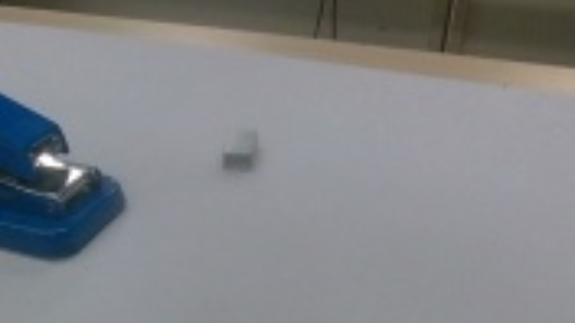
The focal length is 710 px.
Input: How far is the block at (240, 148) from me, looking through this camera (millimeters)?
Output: Approximately 313 millimeters.
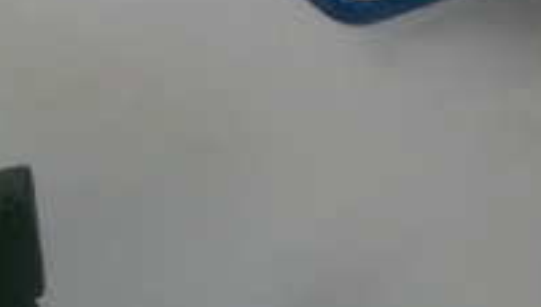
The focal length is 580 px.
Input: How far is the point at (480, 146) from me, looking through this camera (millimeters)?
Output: Approximately 218 millimeters.
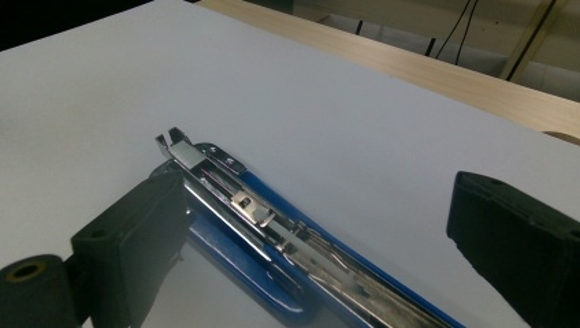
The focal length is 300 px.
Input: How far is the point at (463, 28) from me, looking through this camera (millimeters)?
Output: Approximately 1130 millimeters.
